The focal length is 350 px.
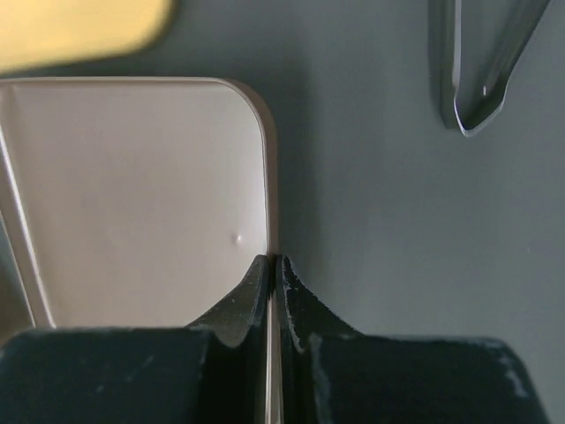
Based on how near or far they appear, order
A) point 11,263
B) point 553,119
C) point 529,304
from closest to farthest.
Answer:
1. point 553,119
2. point 529,304
3. point 11,263

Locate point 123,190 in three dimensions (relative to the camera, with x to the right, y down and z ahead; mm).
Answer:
(-91, -14, 196)

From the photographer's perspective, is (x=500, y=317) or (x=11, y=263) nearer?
(x=500, y=317)

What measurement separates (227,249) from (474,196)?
13.7cm

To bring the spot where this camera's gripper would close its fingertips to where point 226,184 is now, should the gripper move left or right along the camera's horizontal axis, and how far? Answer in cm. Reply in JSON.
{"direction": "left", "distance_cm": 2.5}

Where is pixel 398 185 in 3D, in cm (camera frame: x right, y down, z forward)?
(6.5, -1.7, 19.2)

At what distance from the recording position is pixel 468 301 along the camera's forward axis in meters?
0.200

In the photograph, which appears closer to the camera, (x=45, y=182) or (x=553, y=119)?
(x=553, y=119)

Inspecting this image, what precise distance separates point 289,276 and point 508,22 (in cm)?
16.2

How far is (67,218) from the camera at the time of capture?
21.0 centimetres

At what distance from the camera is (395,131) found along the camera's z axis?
0.186m

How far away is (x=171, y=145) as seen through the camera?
18.1 cm

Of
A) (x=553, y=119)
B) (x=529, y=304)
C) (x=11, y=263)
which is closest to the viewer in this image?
(x=553, y=119)

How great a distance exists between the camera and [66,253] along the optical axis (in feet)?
0.721

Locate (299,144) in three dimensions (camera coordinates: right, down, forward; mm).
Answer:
(10, -40, 197)

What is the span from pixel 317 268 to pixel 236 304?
0.128 metres

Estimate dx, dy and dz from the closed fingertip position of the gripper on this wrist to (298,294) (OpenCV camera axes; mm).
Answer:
(8, 3, -50)

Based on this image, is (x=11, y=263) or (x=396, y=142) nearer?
(x=396, y=142)

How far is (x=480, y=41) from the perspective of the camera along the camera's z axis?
168 mm

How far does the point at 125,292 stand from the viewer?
0.732ft

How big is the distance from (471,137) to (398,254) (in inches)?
2.93

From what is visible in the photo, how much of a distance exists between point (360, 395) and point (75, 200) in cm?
21.9

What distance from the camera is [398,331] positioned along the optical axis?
214mm

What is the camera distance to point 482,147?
0.179 m

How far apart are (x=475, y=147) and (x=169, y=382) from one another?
19.3 cm

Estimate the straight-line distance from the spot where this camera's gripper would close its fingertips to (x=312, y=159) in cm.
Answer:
7.4

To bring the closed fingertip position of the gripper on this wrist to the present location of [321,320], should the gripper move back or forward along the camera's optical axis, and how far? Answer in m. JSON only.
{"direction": "back", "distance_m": 0.069}
